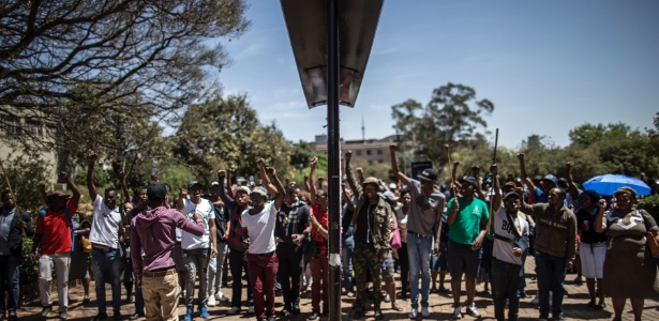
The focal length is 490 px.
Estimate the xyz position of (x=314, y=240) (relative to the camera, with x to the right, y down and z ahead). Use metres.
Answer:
(-0.23, 1.24, 7.60)

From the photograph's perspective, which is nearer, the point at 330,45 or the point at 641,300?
the point at 330,45

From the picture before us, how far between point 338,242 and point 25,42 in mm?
7982

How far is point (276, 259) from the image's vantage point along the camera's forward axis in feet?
23.4

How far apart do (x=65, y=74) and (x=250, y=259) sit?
18.0 feet

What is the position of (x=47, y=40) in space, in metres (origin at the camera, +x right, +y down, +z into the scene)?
(-5.22, -2.23, 9.03)

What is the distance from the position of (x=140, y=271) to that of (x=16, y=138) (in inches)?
203

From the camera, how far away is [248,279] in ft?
25.9

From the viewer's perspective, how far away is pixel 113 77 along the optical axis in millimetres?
9914

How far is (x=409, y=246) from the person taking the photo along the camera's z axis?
7.43 meters

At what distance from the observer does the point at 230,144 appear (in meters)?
26.2

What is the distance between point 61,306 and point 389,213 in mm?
5146

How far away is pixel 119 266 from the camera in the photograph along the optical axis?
7.45 meters

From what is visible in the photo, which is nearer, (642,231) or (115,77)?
(642,231)

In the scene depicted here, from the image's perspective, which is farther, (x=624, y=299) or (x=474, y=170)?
(x=474, y=170)

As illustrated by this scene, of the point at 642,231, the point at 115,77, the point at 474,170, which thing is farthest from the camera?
the point at 115,77

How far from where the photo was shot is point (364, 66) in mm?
2619

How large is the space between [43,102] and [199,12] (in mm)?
3352

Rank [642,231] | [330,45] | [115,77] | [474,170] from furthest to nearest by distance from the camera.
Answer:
[115,77] > [474,170] > [642,231] > [330,45]

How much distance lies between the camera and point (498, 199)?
6.95 metres

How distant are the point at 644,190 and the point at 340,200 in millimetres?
8669

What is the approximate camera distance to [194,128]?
1220 cm

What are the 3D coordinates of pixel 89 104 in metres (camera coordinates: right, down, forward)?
(-4.40, -1.03, 8.95)
